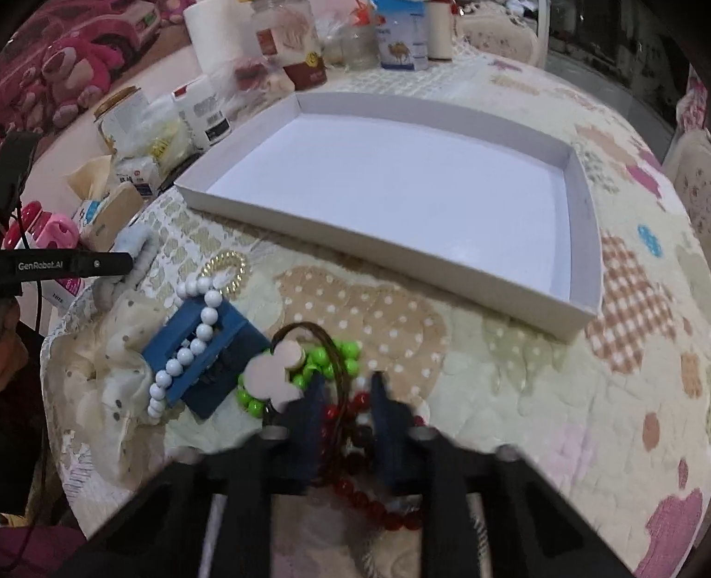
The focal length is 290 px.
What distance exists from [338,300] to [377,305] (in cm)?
2.3

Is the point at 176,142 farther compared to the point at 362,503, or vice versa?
the point at 176,142

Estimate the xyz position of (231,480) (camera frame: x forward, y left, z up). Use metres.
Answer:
(0.053, 0.030, -0.046)

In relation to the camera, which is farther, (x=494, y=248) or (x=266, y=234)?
(x=266, y=234)

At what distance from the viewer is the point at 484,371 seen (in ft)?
0.431

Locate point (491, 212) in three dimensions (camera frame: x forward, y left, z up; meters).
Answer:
(0.187, -0.101, 0.057)

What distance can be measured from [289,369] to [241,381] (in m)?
0.031

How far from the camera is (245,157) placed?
276mm

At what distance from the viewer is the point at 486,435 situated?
11.4 cm

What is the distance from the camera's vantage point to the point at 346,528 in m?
0.097

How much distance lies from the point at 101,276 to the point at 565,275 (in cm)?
35.7

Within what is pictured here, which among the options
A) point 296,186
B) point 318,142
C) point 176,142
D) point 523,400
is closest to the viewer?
point 523,400

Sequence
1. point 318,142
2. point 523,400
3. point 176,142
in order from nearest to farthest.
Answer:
point 523,400
point 318,142
point 176,142

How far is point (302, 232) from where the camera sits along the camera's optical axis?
0.578 feet

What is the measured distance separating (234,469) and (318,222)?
0.130 meters

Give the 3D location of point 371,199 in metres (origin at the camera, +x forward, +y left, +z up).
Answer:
(0.206, -0.013, 0.068)

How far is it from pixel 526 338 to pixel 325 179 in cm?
19.2

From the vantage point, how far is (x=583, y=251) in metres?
0.145

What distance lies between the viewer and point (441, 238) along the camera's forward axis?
17.9 centimetres

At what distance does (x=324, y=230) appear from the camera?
0.161 meters

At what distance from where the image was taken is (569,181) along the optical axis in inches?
7.76

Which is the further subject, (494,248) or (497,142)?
(497,142)

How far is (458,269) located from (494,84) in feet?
1.635
